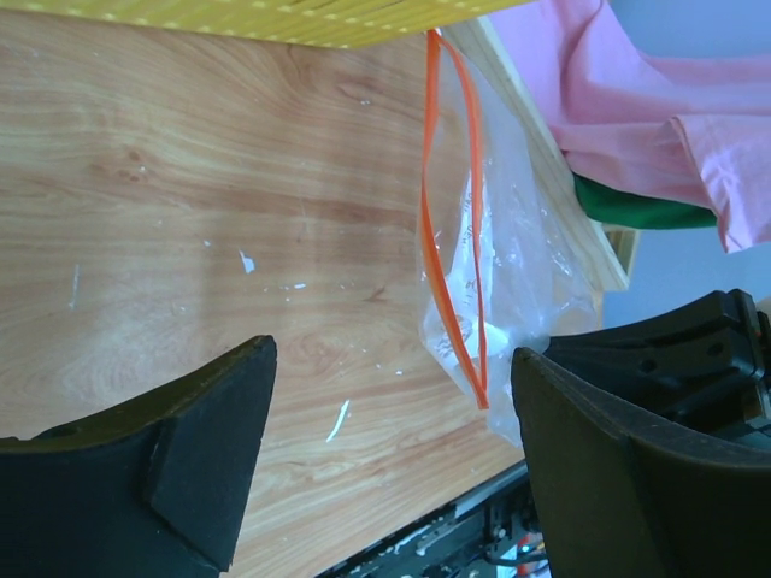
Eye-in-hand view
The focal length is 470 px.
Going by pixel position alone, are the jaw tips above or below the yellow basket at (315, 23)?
below
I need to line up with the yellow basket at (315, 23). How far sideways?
46 millimeters left
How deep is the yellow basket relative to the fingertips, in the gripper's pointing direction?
193 millimeters
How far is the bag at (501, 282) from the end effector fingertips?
120 millimeters
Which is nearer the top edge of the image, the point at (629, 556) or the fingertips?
the fingertips
